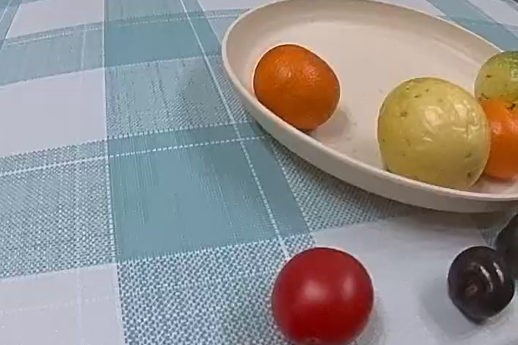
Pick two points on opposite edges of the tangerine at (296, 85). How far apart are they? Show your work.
True size ≈ 3.9 cm
Edge pixels: (259, 59), (333, 111)
Apparent size = √((333 − 259)² + (111 − 59)²) = 90 px
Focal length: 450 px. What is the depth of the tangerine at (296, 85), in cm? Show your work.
Depth = focal length × true size / apparent size = 450 × 3.9 / 90 = 19.5 cm
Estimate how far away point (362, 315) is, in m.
0.125
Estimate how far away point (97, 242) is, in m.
0.165
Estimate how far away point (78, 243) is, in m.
0.165
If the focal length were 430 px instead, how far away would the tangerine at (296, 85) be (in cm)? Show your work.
Depth = focal length × true size / apparent size = 430 × 3.9 / 90 = 18.6 cm
